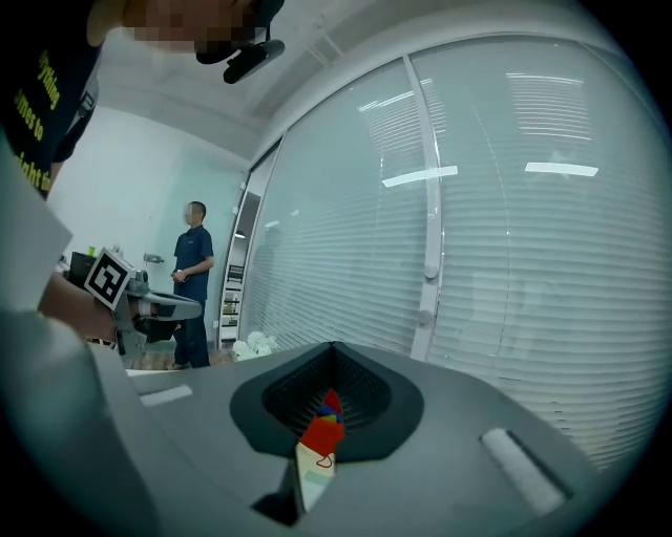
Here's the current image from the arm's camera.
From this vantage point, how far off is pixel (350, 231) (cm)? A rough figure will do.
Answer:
Estimated at 50 centimetres.
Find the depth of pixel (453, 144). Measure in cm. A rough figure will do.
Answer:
Roughly 30 centimetres.
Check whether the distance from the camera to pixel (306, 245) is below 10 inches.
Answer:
no
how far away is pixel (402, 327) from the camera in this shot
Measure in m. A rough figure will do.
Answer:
It's about 0.34 metres away.
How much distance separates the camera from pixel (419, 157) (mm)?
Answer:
Depth: 373 millimetres.
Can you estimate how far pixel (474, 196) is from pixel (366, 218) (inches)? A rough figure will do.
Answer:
11 inches
